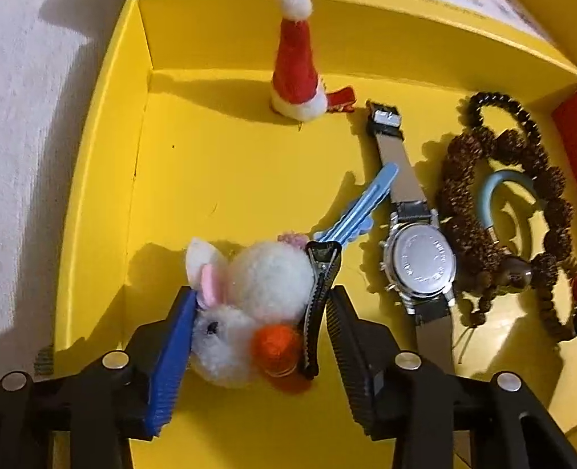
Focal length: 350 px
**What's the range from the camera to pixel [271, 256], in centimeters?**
11.6

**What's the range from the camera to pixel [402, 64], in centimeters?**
19.0

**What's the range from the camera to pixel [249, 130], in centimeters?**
17.4

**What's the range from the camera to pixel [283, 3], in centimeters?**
11.7

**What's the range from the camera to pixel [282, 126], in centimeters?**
17.7

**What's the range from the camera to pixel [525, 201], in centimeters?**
19.1

